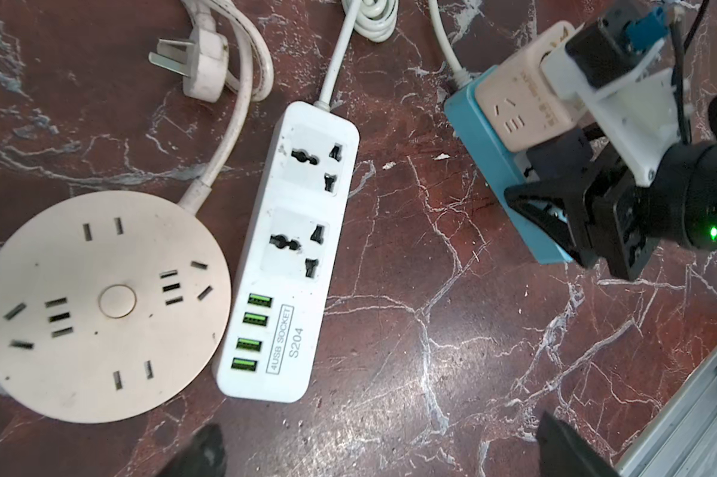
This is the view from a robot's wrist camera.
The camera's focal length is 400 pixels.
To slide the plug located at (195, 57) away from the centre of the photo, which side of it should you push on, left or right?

right

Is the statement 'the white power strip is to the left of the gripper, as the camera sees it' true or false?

true

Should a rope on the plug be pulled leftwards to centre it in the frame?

no

